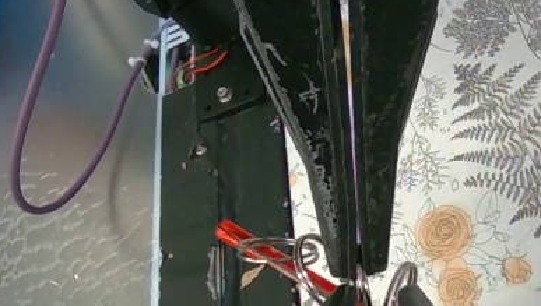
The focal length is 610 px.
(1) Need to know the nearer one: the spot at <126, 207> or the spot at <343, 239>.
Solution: the spot at <343, 239>
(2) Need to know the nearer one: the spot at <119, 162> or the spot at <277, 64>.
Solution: the spot at <277, 64>
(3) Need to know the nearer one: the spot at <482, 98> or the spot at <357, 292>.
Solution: the spot at <357, 292>
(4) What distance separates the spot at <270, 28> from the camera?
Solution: 119 millimetres
